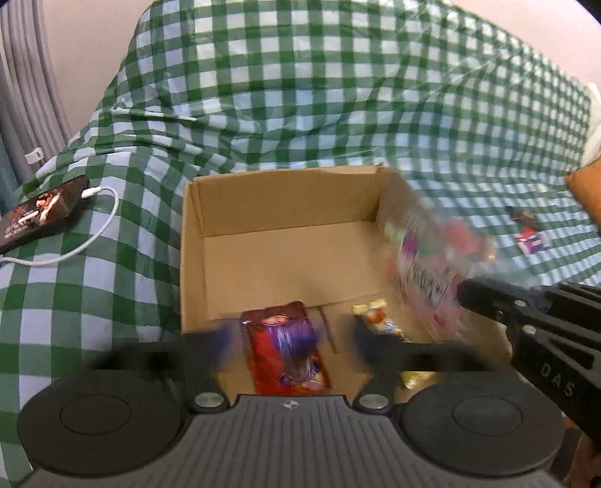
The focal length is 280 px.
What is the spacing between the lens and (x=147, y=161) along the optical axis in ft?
1.07

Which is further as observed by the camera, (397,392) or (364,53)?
(364,53)

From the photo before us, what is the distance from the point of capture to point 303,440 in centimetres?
4.7

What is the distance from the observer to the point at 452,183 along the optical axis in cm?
57.8

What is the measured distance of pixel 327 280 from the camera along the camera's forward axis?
36.1cm

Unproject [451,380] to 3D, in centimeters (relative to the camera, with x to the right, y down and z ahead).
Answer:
(4.3, 3.5, 6.2)

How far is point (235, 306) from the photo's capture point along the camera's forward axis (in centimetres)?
32.3

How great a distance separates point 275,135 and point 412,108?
1.018 ft

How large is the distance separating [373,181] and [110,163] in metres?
0.36

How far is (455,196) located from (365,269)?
1.145 feet

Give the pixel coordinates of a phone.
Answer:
(41, 212)

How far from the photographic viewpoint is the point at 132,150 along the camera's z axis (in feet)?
1.05

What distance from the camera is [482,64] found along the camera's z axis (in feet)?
1.48

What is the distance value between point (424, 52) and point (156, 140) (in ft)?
1.84

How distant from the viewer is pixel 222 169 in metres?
0.49

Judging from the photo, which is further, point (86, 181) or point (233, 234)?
point (233, 234)

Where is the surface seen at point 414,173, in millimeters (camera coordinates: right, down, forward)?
(276, -175, 577)

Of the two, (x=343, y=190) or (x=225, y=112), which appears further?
(x=225, y=112)
